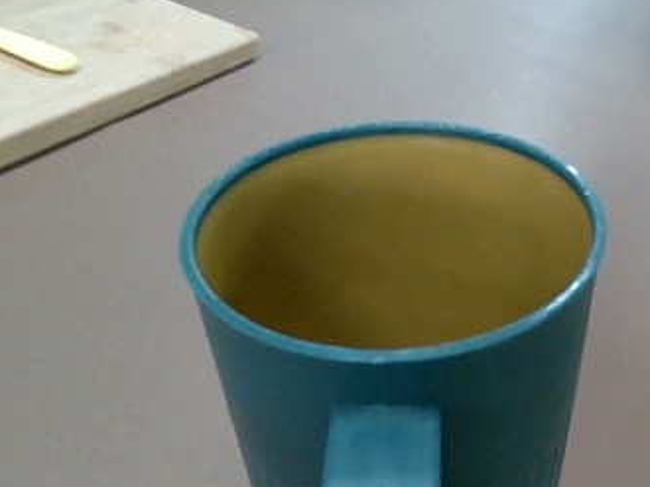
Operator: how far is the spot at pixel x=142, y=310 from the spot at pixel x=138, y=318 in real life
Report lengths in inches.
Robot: 0.2 inches.
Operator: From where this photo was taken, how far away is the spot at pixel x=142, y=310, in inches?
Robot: 13.0 inches.
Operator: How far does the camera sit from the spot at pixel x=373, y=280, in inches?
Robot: 7.1 inches.
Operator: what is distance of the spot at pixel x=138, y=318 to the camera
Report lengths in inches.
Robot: 12.8 inches.
